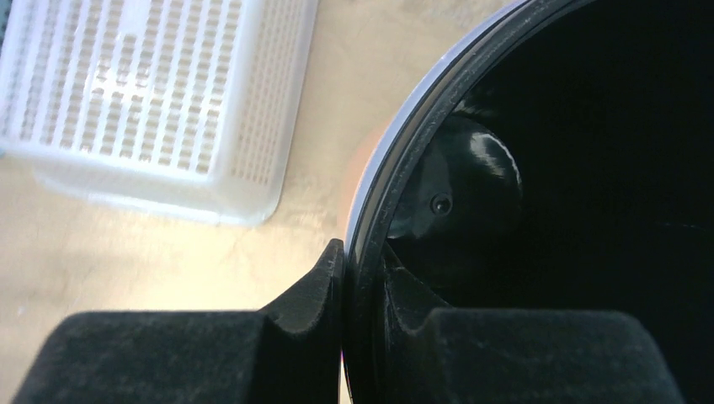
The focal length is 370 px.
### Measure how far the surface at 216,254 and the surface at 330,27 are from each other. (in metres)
~0.289m

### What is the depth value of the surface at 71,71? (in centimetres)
~29.7cm

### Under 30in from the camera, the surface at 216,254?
yes

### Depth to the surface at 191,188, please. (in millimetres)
~321mm

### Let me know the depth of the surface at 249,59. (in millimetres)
~316mm

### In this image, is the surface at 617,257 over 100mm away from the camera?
yes

